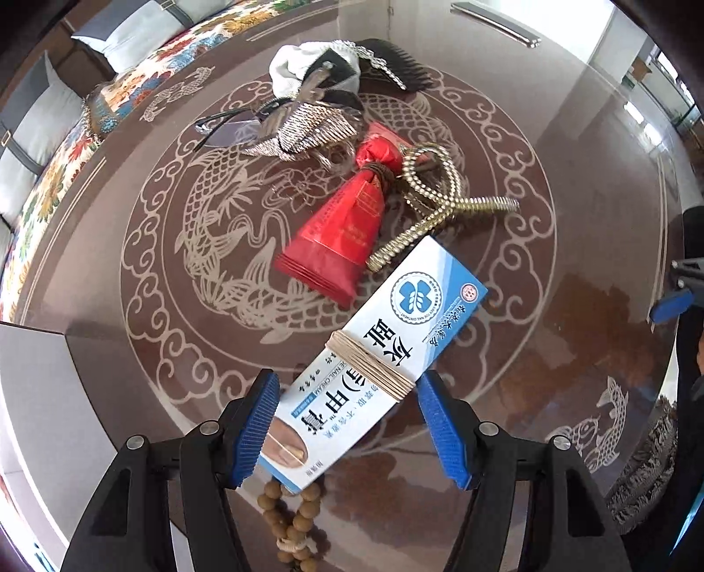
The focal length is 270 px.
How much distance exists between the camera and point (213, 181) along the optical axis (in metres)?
0.174

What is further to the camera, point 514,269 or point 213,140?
point 213,140

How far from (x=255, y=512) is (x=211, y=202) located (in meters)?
0.217

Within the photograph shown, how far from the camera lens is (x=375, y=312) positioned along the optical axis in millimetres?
121

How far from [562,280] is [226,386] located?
0.229 metres

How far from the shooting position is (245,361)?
0.149 metres

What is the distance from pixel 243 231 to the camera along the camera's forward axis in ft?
0.535

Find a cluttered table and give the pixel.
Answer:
(572, 185)

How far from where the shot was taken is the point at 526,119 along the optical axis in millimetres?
164

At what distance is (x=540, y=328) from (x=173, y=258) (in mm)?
253

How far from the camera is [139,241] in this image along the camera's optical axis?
0.568 ft

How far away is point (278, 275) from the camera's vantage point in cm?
15.6

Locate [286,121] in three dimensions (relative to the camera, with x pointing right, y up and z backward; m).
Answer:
(-0.031, 0.099, -0.119)

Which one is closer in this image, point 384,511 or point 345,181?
point 384,511

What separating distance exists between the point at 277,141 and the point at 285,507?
216 mm

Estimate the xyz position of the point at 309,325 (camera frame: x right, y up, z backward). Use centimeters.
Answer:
(-1.9, -1.1, -14.9)

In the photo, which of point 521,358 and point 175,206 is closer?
point 521,358

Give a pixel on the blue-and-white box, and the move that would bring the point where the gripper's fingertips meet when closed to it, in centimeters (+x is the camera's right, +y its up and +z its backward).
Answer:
(418, 323), offset (3.3, 2.7, 1.2)

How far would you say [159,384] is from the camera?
15.2cm
